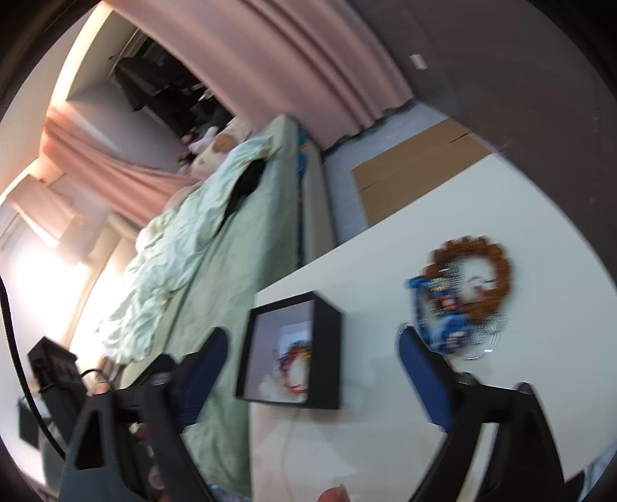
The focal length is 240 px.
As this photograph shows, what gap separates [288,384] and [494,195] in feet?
1.017

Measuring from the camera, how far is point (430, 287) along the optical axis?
0.627ft

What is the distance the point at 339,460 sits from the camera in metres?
0.172

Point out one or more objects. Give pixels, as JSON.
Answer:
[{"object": "brown bead bracelet", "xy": [497, 270]}, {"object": "blue bracelet", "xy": [443, 328]}]

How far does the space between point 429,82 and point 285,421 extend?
145.2 cm

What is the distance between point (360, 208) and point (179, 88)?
218.7 cm

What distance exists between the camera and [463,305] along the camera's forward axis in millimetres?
166

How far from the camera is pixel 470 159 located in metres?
0.759

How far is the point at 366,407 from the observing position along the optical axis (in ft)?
0.630

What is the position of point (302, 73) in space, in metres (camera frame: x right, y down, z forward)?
(-0.058, -1.142, 1.078)

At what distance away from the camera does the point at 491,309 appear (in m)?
0.152

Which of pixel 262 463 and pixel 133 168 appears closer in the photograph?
pixel 262 463

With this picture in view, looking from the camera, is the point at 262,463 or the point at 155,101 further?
the point at 155,101

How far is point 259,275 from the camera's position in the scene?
45.7 cm

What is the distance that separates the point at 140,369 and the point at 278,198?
2.640ft

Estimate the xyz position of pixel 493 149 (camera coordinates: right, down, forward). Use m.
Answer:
(0.762, -0.487, 0.688)

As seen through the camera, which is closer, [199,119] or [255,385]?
[255,385]

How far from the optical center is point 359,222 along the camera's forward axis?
101.7 cm
